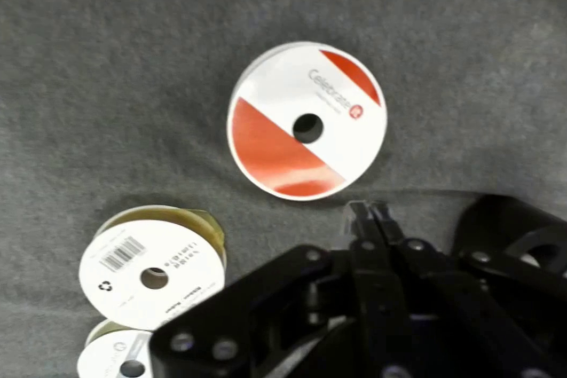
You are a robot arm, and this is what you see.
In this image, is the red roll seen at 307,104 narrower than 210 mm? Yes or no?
Yes.
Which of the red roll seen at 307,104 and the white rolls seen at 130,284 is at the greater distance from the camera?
It would be the white rolls.
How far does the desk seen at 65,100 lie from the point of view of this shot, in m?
Looks like 0.244 m.
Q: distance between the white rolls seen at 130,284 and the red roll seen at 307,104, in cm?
The distance is about 18.1 cm.
